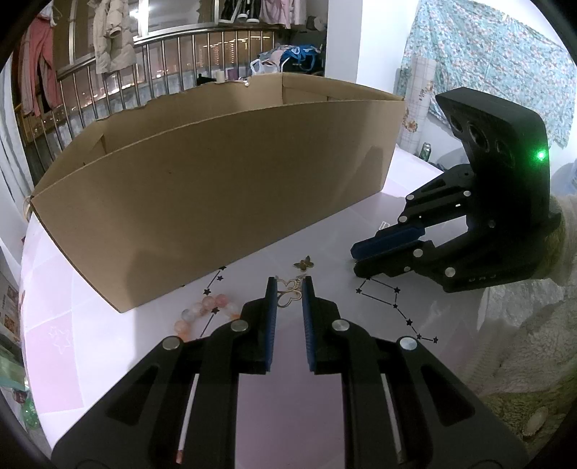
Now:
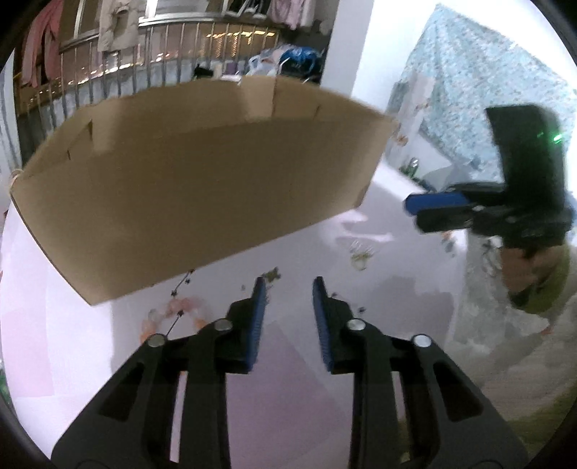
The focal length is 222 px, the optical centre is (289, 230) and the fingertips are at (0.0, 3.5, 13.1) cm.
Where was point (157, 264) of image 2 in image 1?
[186, 263]
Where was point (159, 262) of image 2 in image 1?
[187, 262]
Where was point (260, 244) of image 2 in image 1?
[290, 235]
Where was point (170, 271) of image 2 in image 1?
[200, 270]
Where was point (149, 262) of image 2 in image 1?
[177, 262]
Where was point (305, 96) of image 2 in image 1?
[313, 87]
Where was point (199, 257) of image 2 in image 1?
[228, 253]
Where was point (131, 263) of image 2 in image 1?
[156, 264]
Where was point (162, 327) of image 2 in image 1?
[196, 326]
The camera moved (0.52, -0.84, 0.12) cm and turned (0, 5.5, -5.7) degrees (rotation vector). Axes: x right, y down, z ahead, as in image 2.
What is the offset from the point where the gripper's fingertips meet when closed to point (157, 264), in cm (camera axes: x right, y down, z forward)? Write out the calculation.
In image 1: (186, 263)
Lens distortion: too large to triangulate
Depth ≈ 13.3 cm
Right of the camera ≈ -9.2 cm
Down from the camera ≈ 2.3 cm
From the fingertips = (right, down, depth) − fingertips = (-9.2, 2.3, 13.3) − (0.0, 3.5, 13.1) = (-9.2, -1.2, 0.2) cm
Would closing now pinch that exact spot? no
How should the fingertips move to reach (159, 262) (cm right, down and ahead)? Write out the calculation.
In image 1: (187, 262)
Lens distortion: too large to triangulate
Depth ≈ 13.3 cm
Right of the camera ≈ -9.0 cm
Down from the camera ≈ 2.2 cm
From the fingertips = (right, down, depth) − fingertips = (-9.0, 2.2, 13.3) − (0.0, 3.5, 13.1) = (-9.0, -1.3, 0.2) cm
Would closing now pinch that exact spot? no
